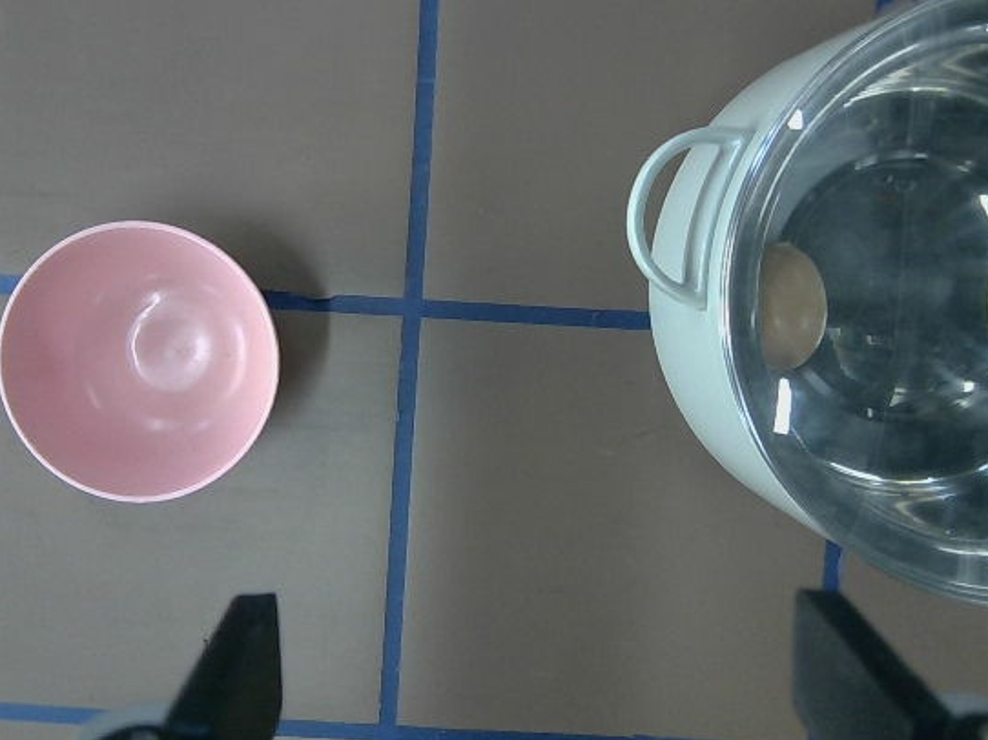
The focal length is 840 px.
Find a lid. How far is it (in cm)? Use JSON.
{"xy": [885, 296], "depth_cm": 42.0}
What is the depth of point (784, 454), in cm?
33.3
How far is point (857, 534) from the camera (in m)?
0.341
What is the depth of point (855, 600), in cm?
46.6
